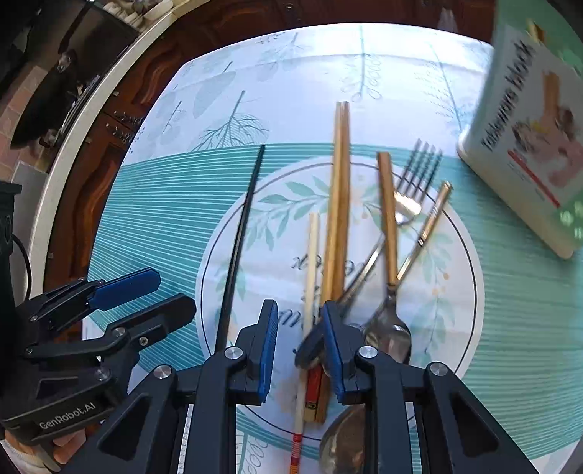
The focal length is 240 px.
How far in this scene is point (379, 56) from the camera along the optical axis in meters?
0.166

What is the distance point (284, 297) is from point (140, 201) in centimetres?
18.3

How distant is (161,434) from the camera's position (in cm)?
4.2

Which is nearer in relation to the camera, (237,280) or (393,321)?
(393,321)

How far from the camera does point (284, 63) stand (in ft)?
0.652

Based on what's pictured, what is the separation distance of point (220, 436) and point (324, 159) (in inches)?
6.00

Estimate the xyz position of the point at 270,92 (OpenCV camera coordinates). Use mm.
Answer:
(-20, -131, 189)

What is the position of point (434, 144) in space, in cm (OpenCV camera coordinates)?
(9.3, -6.3, 12.9)

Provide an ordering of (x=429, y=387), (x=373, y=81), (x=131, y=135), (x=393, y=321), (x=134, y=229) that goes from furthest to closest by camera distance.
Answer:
(x=131, y=135)
(x=134, y=229)
(x=373, y=81)
(x=393, y=321)
(x=429, y=387)

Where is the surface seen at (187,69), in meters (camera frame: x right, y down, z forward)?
(-0.159, -0.259, 0.276)

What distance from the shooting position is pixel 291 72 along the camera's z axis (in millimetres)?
190

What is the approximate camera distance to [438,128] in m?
0.131

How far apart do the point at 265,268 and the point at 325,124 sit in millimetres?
108

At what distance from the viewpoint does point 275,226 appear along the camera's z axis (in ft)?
0.486

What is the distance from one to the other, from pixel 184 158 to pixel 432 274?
21.7cm

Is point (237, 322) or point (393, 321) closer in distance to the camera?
point (393, 321)

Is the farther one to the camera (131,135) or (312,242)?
(131,135)

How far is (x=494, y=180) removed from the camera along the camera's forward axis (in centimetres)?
10.6

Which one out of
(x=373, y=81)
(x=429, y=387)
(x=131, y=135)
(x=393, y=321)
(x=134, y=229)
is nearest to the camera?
(x=429, y=387)

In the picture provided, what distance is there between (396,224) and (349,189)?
0.035 metres

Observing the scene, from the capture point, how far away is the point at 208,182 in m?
0.179

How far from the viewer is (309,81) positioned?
0.179 meters

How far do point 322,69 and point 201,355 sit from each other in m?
0.253
